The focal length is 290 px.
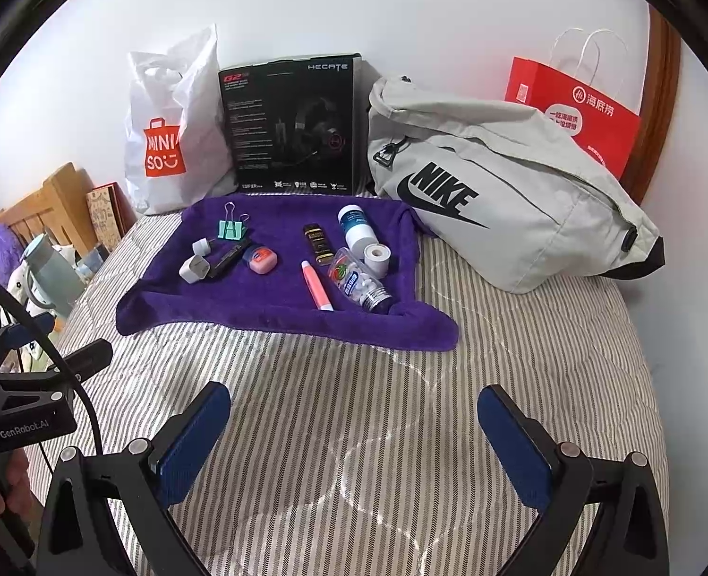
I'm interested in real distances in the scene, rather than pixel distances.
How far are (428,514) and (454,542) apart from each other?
0.120 ft

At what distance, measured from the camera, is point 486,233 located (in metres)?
0.303

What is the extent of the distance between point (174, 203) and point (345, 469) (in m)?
0.494

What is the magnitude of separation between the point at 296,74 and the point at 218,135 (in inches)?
6.46

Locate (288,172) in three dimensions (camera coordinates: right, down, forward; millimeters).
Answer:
(-108, -192, 450)

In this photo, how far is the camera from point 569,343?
278mm

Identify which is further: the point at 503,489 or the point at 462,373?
the point at 462,373

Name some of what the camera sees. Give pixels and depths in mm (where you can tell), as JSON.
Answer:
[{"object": "small pink-and-blue tin", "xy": [260, 260], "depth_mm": 334}, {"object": "green binder clip", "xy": [231, 230], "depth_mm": 386}, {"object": "purple towel", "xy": [264, 311], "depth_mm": 268}, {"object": "tape roll", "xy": [378, 258], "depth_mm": 319}, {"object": "red paper bag", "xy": [579, 111]}, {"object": "white charger plug", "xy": [194, 268], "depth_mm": 315}]

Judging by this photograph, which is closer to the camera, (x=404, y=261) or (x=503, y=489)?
(x=503, y=489)

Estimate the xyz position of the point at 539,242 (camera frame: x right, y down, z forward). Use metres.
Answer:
(0.194, -0.049, 0.258)

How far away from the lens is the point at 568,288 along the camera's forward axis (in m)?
0.338

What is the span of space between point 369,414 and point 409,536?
0.115 metres

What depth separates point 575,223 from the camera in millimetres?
223

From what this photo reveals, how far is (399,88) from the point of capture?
0.339m

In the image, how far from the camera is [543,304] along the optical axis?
32.0 cm

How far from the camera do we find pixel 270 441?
217 millimetres

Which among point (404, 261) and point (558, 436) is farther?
point (404, 261)

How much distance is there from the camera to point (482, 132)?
0.297 m
